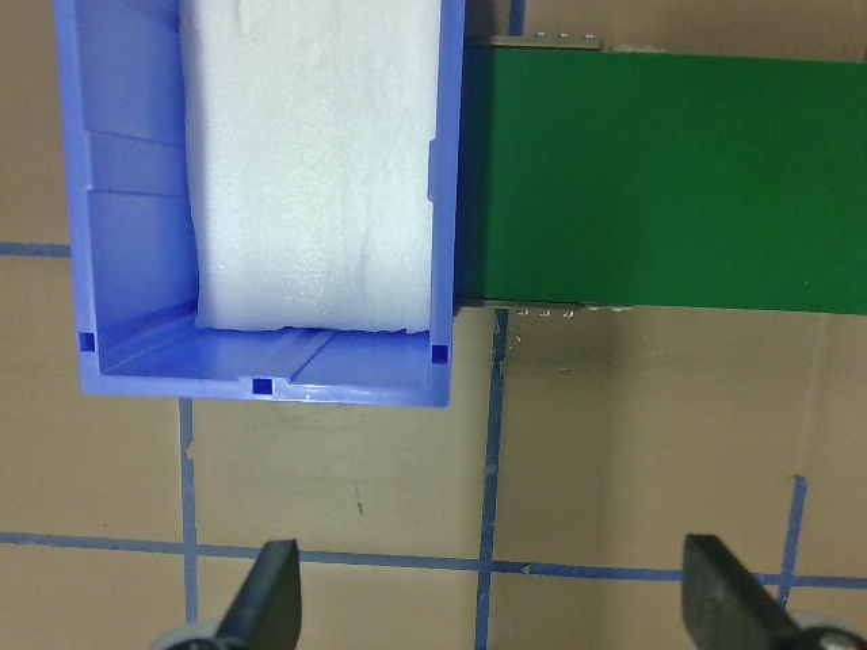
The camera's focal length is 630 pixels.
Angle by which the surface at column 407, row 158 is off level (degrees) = 1
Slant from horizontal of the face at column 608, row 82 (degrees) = 1
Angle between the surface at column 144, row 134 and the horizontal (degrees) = 86
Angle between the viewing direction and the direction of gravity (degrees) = 11
